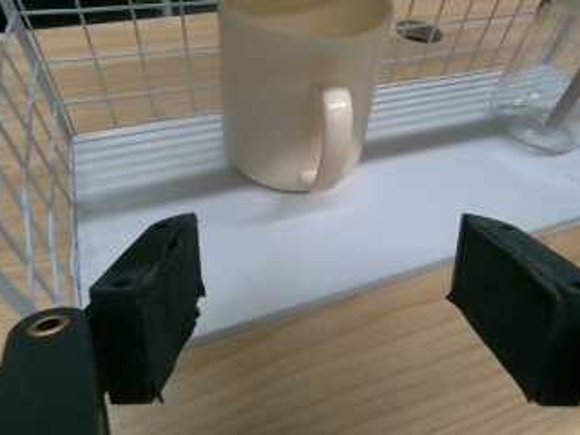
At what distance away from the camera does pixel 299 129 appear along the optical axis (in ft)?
0.611

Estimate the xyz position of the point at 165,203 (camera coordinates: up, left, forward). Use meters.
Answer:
(0.007, 0.068, 0.215)

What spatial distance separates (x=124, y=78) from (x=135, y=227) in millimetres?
165

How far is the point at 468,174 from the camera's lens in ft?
0.812

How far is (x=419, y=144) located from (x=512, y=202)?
67mm

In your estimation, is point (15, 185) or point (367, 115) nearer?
point (367, 115)

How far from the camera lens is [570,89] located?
0.228 meters

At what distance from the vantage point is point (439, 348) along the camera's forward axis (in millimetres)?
191

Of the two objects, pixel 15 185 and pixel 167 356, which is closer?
pixel 167 356

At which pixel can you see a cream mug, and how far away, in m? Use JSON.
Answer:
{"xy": [303, 100], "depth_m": 0.174}

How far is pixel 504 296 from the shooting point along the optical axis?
0.081 metres

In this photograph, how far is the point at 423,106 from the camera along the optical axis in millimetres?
290

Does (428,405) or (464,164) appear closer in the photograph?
(428,405)

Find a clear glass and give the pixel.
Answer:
[566,104]

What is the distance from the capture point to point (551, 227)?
0.757 ft

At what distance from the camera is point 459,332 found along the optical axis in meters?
0.198

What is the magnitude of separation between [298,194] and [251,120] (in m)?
0.054

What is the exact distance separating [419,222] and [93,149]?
0.197 meters

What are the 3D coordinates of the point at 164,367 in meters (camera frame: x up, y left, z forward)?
(-0.029, 0.024, 0.076)
